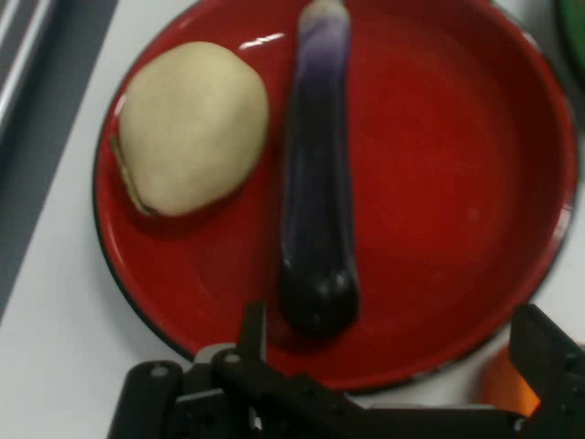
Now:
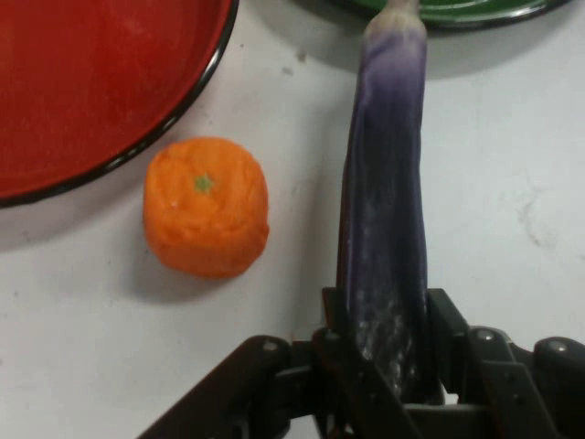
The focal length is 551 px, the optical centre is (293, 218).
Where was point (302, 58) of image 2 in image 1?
out of view
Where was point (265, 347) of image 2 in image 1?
on the gripper
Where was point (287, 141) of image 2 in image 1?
out of view
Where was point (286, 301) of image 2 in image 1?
out of view
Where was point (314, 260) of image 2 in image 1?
out of view
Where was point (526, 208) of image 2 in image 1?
out of view
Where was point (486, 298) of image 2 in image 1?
out of view
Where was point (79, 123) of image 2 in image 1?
[389, 285]
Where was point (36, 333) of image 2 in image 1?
out of view
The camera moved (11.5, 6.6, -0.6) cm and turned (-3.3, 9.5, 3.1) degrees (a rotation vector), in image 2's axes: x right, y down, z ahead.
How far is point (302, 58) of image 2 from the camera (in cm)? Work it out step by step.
In image 1: out of view, so can't triangulate
Depth by eye ≈ 30.2 cm
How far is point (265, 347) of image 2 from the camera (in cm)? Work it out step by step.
In image 1: it moves with the camera, so can't triangulate
Depth by eye ≈ 13.4 cm
